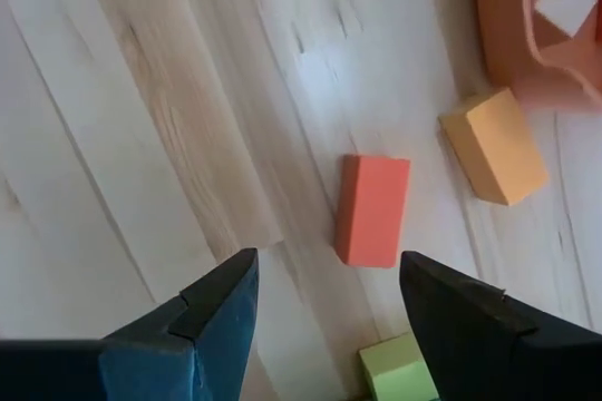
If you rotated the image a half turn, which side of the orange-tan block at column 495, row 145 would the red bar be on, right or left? right
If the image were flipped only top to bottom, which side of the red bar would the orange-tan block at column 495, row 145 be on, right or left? right
